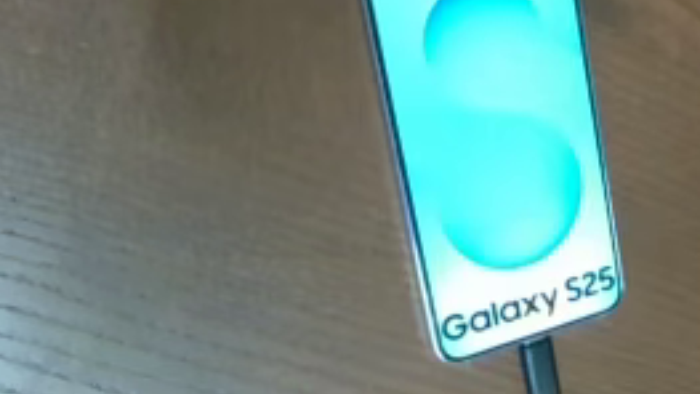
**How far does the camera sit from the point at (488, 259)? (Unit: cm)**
approx. 27.8 cm

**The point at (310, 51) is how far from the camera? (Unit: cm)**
approx. 26.3 cm

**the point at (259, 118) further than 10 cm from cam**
yes

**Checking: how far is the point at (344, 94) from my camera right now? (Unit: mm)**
approx. 267 mm

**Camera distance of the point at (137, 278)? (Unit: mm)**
approx. 262 mm

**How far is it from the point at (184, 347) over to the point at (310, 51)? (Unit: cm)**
approx. 9.4 cm

